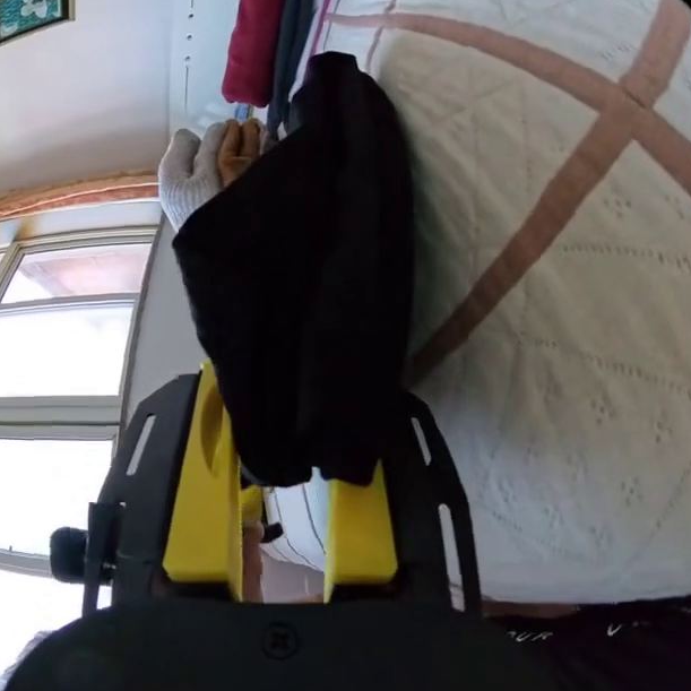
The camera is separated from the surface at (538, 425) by 9 cm.
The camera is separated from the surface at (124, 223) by 180 cm.
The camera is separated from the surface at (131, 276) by 170 cm.
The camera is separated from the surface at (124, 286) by 163 cm.
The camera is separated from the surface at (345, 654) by 4 cm.
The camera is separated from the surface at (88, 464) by 103 cm.
